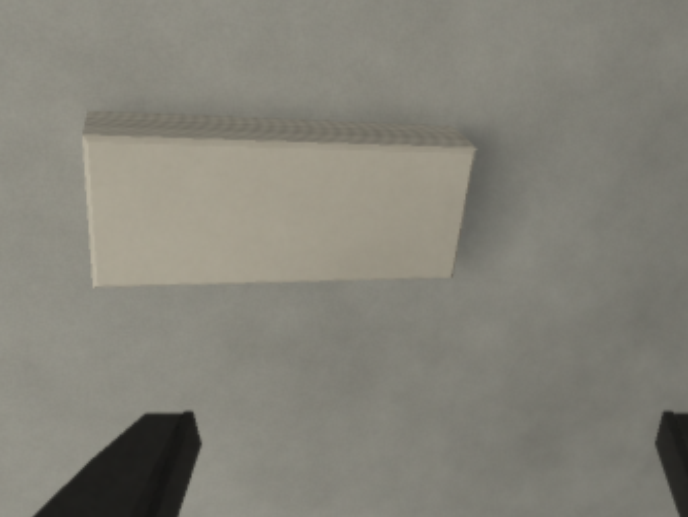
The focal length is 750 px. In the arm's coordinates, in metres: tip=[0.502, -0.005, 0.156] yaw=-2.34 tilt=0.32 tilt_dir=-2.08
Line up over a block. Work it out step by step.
Block: pixel (270, 200)
Going straight down, the gripper lands at: (333, 234)
Offset right in the image ≈ -0.016 m
Offset up in the image ≈ 0.012 m
Image right, in the arm's axes = (cos(yaw), sin(yaw)) = (cos(-2.34), sin(-2.34)) = (-0.696, -0.718)
Image up, in the arm's axes = (-sin(yaw), cos(yaw)) = (0.718, -0.696)
Move = offset right × image right + offset up × image up = -0.016 × (-0.696, -0.718) + 0.012 × (0.718, -0.696) = (0.020, 0.003) m
Goal = tip + move = (0.502, -0.005) + (0.020, 0.003) = (0.522, -0.002) m
Length of the move = √(0.020² + 0.003²) = 0.02022 m
Already lined up (within 0.02 m)? 0.02022 ≥ 0.02, so no
